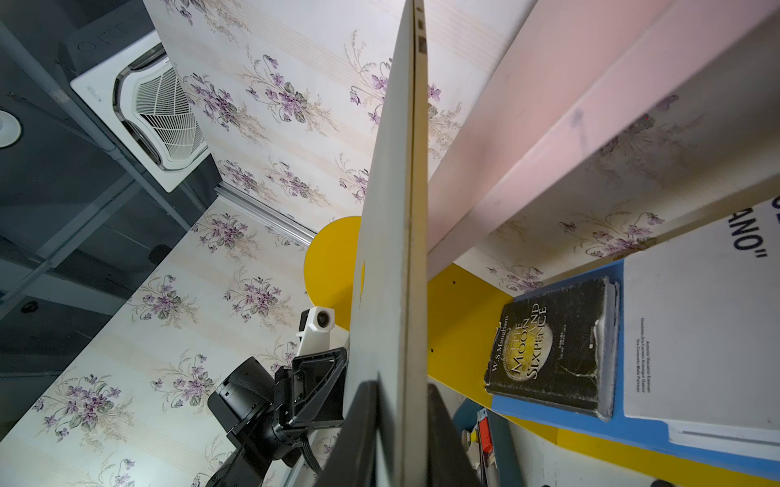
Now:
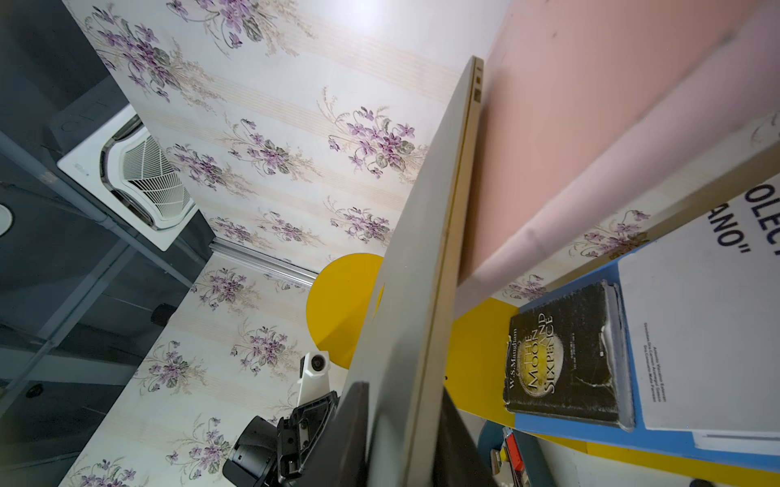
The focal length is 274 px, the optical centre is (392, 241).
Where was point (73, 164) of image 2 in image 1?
[86, 87]
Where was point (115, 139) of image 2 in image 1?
[131, 68]
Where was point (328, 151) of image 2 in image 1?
[348, 104]
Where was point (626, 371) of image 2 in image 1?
[612, 365]
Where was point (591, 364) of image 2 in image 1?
[578, 355]
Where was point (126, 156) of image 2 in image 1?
[140, 88]
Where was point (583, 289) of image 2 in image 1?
[583, 284]
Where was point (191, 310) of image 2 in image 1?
[190, 249]
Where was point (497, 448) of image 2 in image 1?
[469, 429]
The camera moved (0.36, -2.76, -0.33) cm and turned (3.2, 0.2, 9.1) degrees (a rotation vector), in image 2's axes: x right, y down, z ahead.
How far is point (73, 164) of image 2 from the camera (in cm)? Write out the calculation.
In image 1: (86, 87)
Lens distortion: small, but non-square pixels can throw off triangulation
Estimated depth ~ 143.1 cm
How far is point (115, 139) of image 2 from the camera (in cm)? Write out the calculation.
In image 1: (131, 68)
Lens distortion: small, but non-square pixels can throw off triangulation
Estimated depth ~ 159.8 cm
